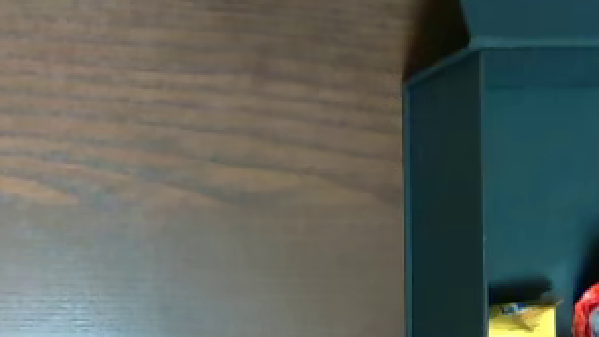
viewer distance to pixel (438,121):
328 millimetres
pixel (314,46) depth value:
357 millimetres
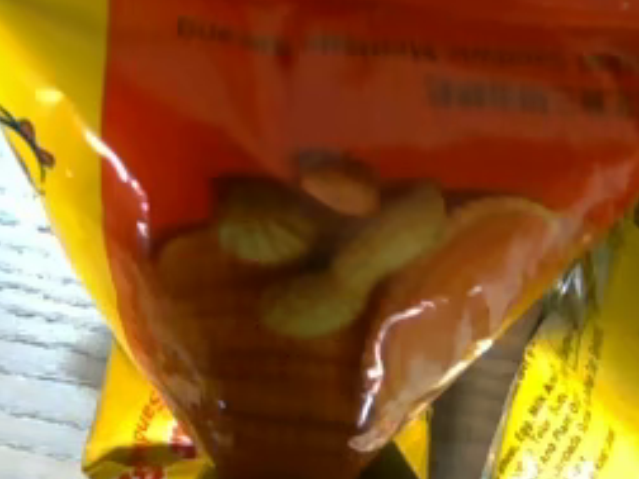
viewer distance to pixel (434,211):
72 millimetres
pixel (244,285) depth value:
72 millimetres
